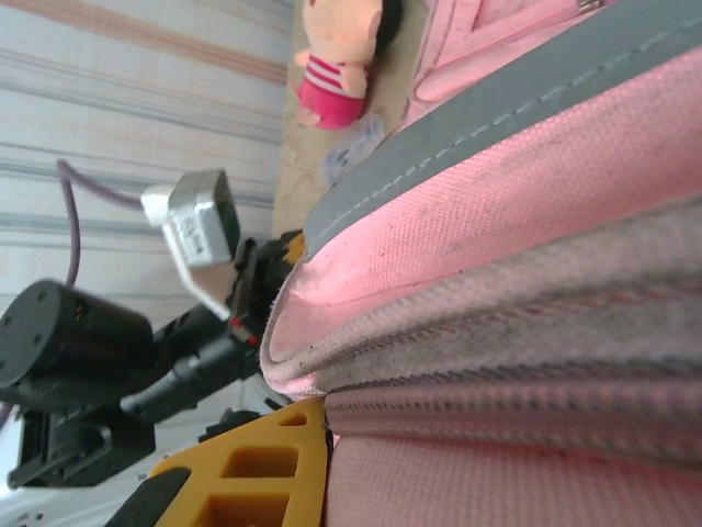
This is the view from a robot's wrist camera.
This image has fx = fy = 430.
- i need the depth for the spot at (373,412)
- Approximately 2.7 in.
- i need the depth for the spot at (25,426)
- Approximately 11.4 in.
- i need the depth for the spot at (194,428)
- Approximately 31.0 in.
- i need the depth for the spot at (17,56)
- Approximately 22.2 in.
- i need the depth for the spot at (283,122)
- Approximately 28.0 in.
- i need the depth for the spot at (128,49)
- Approximately 24.8 in.
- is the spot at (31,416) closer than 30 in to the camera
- Yep.
